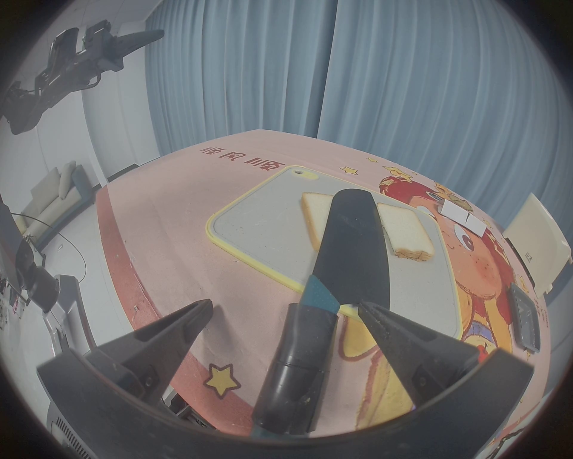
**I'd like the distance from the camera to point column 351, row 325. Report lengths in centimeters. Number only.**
8.7

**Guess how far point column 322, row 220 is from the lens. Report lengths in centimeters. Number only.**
14.3

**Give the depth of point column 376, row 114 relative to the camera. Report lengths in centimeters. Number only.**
68.3

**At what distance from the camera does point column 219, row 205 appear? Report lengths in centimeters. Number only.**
17.0

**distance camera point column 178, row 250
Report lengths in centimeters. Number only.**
11.9

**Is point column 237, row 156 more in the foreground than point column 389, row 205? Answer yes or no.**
no

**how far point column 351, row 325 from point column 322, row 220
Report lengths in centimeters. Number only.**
9.1

